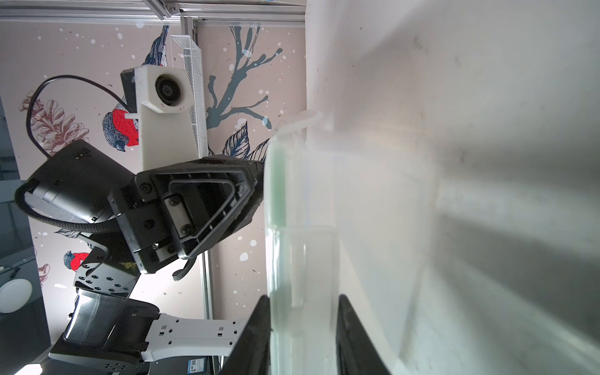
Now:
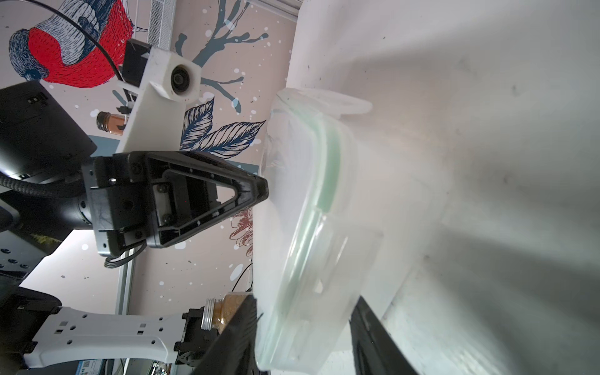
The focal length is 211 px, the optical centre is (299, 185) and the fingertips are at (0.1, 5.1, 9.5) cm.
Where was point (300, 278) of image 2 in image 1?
[276, 288]
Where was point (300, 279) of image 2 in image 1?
[277, 289]
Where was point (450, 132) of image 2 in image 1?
[417, 116]
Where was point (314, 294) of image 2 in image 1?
[294, 300]
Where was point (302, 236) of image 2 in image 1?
[270, 251]
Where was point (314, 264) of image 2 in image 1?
[284, 274]
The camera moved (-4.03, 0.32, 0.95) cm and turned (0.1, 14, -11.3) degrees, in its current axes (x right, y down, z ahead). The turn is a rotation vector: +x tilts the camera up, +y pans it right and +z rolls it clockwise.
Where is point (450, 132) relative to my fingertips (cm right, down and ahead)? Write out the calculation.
Same point in image 1: (417, 116)
Lens distortion: small
Without the rotation = (417, 116) rotated by (-0.1, -14, 11.3) degrees = (366, 141)
Disparity in x = 366 - 450 = -84 px
Pixels from centre = 366 - 299 = 67 px
Depth = (focal length * move right - pixels from centre * move ahead) / disparity = (211 * (-4.03) - 67 * 0.95) / (-84) = (-850.33 - 63.65) / (-84) = -913.98 / (-84) = 10.9 cm
Right of the camera = (x - centre x) * depth / focal length = (450 - 299) * 10.9 / 211 = 7.8 cm
Down from the camera = (y - centre y) * depth / focal length = (132 - 185) * 10.9 / 211 = -2.7 cm
Offset = (right, down, depth) - fingertips = (7.8, -2.7, 10.9) - (0.1, 5.1, 9.5) = (7.7, -7.8, 1.4) cm
Between the fingers? no
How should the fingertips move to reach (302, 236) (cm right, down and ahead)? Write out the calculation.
Same point in image 1: (270, 251)
Lens distortion: small
Without the rotation = (270, 251) rotated by (-0.1, -14, 11.3) degrees = (201, 244)
Disparity in x = 201 - 302 = -101 px
Pixels from centre = 201 - 299 = -98 px
Depth = (focal length * move right - pixels from centre * move ahead) / disparity = (211 * (-4.03) - (-98) * 0.95) / (-101) = (-850.33 - (-93.1)) / (-101) = -757.23 / (-101) = 7.5 cm
Right of the camera = (x - centre x) * depth / focal length = (302 - 299) * 7.5 / 211 = 0.1 cm
Down from the camera = (y - centre y) * depth / focal length = (236 - 185) * 7.5 / 211 = 1.8 cm
Offset = (right, down, depth) - fingertips = (0.1, 1.8, 7.5) - (0.1, 5.1, 9.5) = (0.0, -3.3, -2.0) cm
Between the fingers? no
